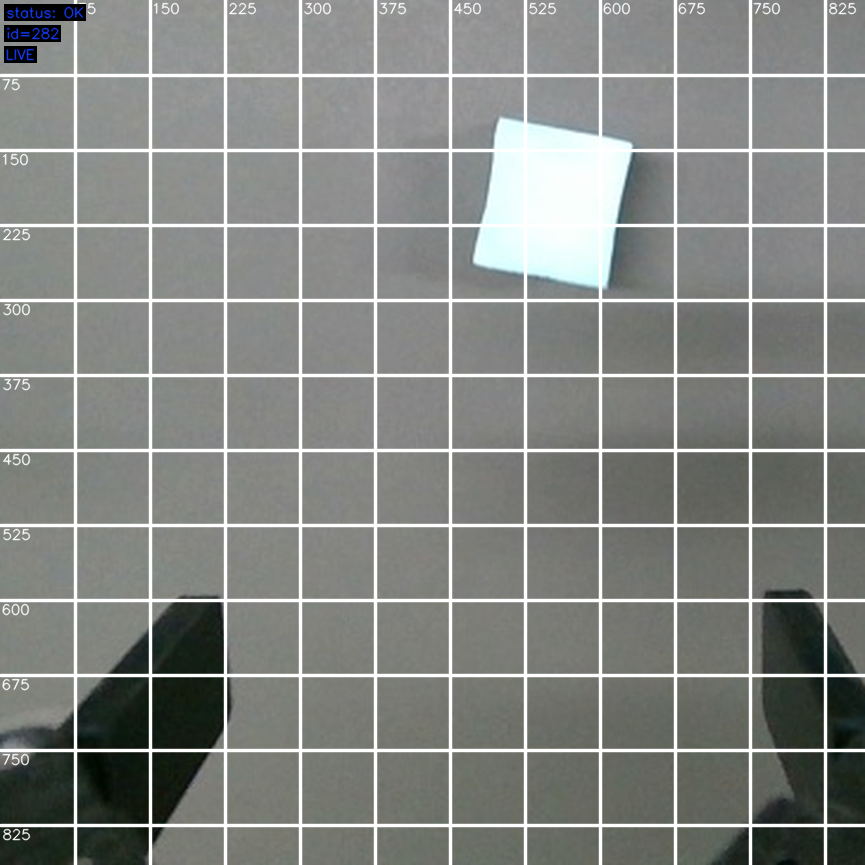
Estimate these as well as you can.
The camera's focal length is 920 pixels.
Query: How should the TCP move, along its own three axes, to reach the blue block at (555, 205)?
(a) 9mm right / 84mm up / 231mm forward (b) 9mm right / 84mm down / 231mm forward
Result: a
